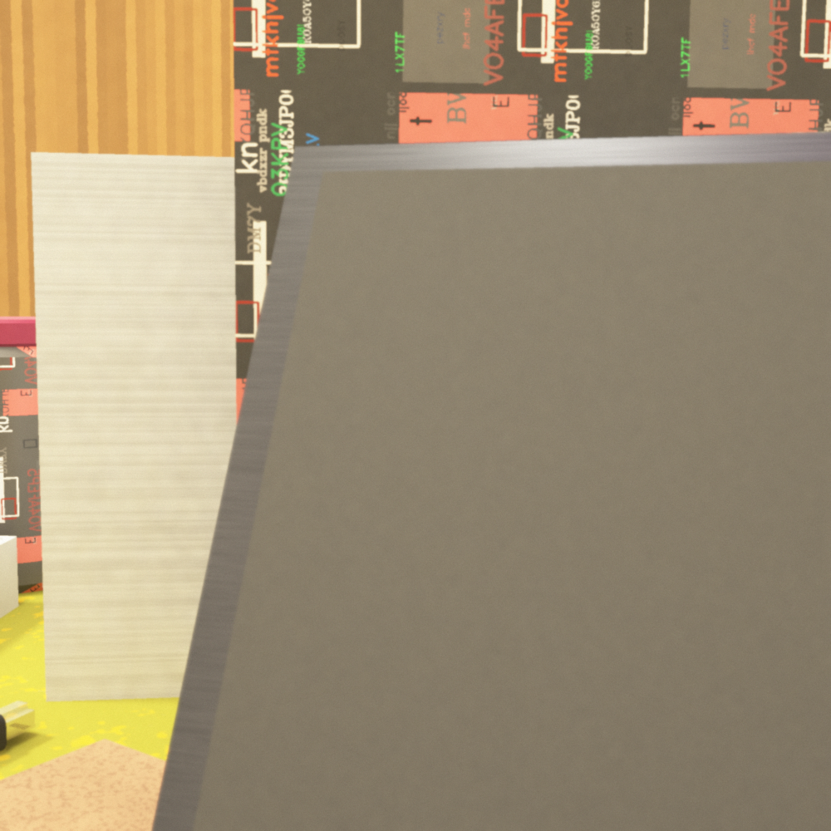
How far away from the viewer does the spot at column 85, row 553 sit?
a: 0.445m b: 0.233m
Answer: a
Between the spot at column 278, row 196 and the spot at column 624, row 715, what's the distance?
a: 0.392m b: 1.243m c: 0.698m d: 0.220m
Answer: d
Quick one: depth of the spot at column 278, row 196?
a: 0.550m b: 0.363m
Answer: b
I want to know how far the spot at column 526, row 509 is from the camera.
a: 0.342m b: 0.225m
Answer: b
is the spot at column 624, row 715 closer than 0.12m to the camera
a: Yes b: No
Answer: b
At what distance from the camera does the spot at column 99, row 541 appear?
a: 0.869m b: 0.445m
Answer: b
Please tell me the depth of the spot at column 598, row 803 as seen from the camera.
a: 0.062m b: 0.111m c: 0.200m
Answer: c
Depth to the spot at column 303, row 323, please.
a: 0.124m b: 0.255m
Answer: b
